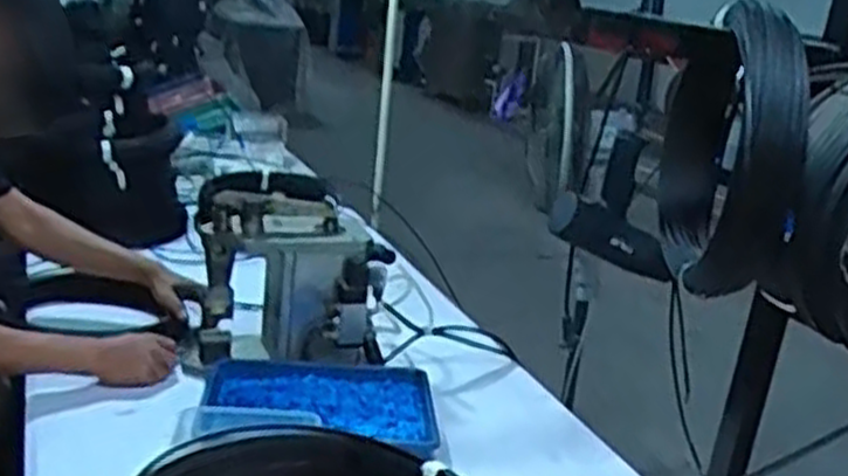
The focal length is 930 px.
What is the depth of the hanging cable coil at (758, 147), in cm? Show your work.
Opposite edges: (779, 9), (711, 297)
Actual size ≈ 31.8 cm
Size in the image = √((779 - 711)² + (297 - 9)²) = 296 px
Distance = focal length × actual size / size in the image = 930 × 31.8 / 296 = 99.9 cm
